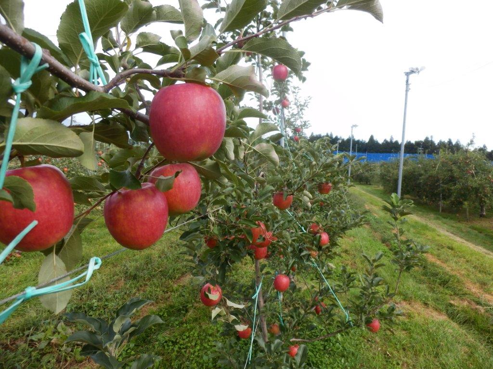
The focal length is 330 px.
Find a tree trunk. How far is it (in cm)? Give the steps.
Location: (261, 301)
Endpoints: (255, 260), (265, 341)
Apparent size = sqrt((265 - 255)^2 + (341 - 260)^2) = 82 px
True size ≈ 42.4 cm
Depth = focal length * true size / apparent size = 330 * 42.4 / 82 = 170.6 cm
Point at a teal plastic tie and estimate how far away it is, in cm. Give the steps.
Location: (332, 292)
Endpoints: (311, 258), (352, 325)
Apparent size = sqrt((352 - 311)^2 + (325 - 258)^2) = 79 px
True size ≈ 42.5 cm
Depth = focal length * true size / apparent size = 330 * 42.5 / 79 = 177.5 cm
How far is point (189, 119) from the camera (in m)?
0.694
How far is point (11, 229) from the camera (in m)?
0.632
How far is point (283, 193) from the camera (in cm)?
172.9
